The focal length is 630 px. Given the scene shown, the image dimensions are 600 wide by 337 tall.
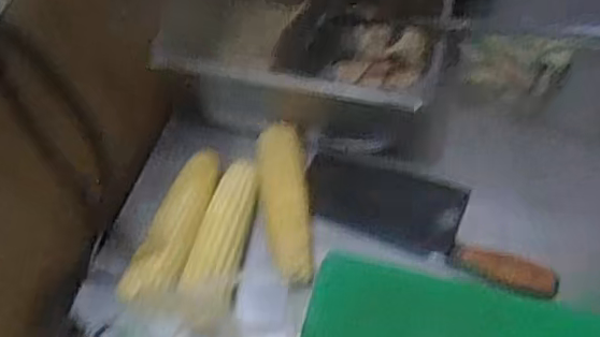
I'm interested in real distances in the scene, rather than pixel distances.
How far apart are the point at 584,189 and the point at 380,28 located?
333 millimetres

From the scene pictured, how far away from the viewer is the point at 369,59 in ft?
2.83

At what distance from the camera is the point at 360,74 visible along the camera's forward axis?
2.763ft

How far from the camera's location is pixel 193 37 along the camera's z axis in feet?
2.96

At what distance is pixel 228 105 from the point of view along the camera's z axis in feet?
2.55

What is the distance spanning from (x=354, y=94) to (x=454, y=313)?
25.2 centimetres

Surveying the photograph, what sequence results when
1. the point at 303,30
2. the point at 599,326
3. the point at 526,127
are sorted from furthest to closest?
the point at 303,30 > the point at 526,127 > the point at 599,326

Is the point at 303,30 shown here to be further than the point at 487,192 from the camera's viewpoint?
Yes

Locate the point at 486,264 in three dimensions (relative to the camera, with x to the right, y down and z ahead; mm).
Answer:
(206, 106, 696)

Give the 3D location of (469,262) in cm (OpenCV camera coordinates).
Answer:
(18.7, 10.4, 70.0)

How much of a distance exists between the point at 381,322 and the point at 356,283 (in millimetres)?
48

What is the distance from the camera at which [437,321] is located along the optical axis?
65.2 cm

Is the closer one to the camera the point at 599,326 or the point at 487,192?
the point at 599,326

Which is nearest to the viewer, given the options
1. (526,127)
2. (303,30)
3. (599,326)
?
(599,326)

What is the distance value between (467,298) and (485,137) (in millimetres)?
237

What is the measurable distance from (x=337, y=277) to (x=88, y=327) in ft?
0.89

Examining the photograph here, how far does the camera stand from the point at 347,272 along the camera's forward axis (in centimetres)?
67.8

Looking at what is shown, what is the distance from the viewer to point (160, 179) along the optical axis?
778mm

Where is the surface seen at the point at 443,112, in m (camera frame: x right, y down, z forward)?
(0.183, -0.072, 0.804)

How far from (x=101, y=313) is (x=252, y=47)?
420 millimetres

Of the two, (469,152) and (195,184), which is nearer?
(195,184)

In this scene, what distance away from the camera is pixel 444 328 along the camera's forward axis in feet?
2.13

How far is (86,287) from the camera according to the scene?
2.347 feet
